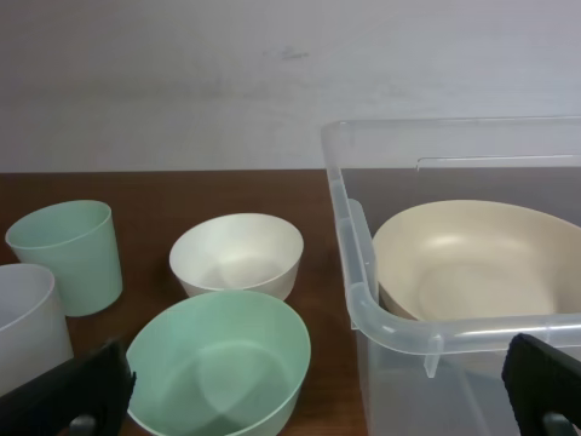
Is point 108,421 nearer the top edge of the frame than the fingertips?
no
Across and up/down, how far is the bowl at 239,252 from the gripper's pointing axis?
left: 8.6 centimeters, down: 13.7 centimeters
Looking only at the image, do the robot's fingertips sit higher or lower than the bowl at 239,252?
lower
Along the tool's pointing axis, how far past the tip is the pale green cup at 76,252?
19.5 centimeters
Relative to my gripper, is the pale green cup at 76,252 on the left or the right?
left
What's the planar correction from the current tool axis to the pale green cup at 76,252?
left: 19.5 centimeters, down: 8.8 centimeters
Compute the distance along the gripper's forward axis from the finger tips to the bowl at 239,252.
27.7 centimeters
